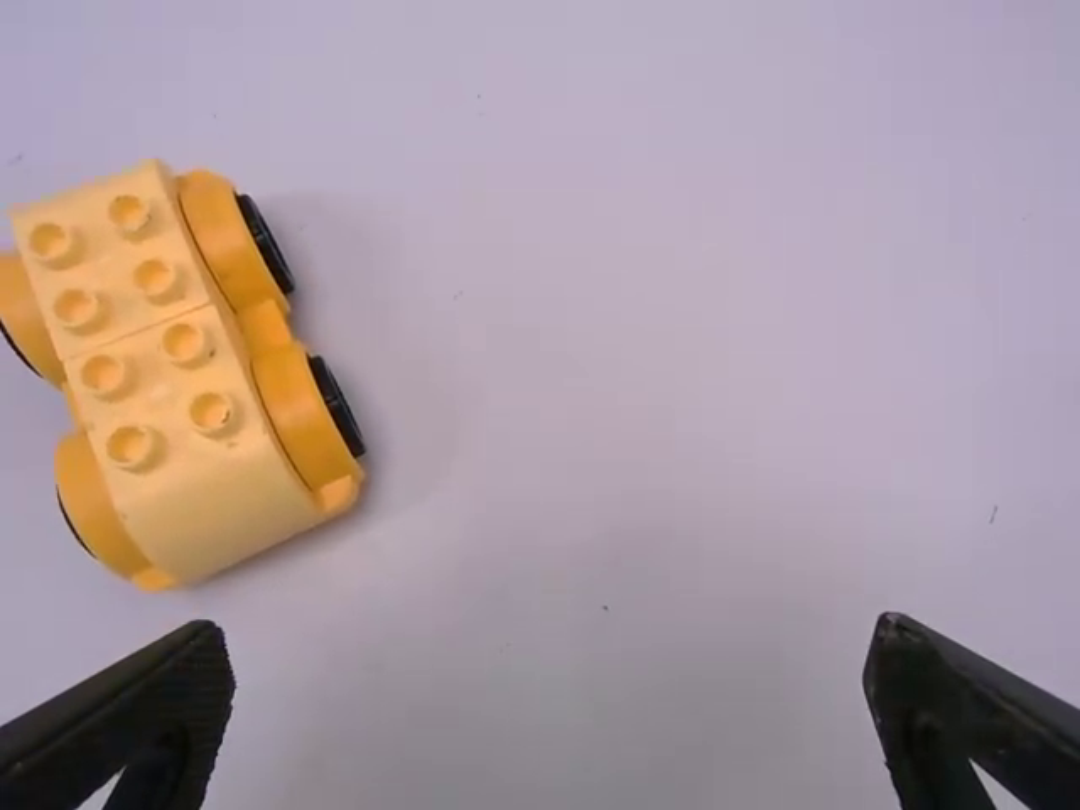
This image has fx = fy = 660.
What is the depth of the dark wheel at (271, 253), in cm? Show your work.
Physical size: about 2.6 cm
Edge pixels: (242, 195), (291, 293)
Size in the image = sqrt((291 - 242)^2 + (293 - 195)^2) = 110 px
Depth = focal length * physical size / size in the image = 660 * 2.6 / 110 = 15.6 cm
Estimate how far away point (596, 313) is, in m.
0.190
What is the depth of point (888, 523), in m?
0.182
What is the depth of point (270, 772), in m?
0.152
